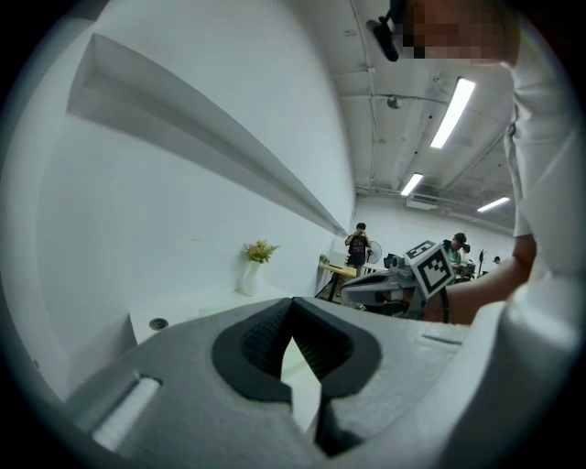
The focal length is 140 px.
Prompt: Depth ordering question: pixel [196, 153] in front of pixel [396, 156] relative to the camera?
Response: Yes

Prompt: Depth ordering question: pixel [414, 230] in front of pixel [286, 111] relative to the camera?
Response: No

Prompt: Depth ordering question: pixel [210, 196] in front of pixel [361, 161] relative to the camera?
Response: Yes

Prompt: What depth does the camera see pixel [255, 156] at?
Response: About 63.8 centimetres

